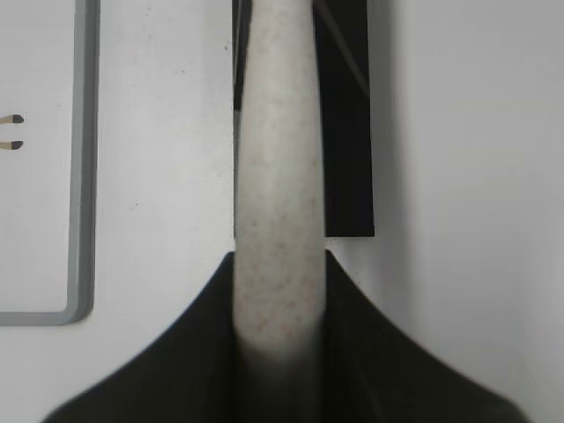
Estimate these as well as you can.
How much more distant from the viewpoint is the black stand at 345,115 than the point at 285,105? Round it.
About 15cm.

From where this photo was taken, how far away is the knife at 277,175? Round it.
About 9cm.

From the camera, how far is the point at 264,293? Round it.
About 9cm.

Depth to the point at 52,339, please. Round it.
About 25cm.

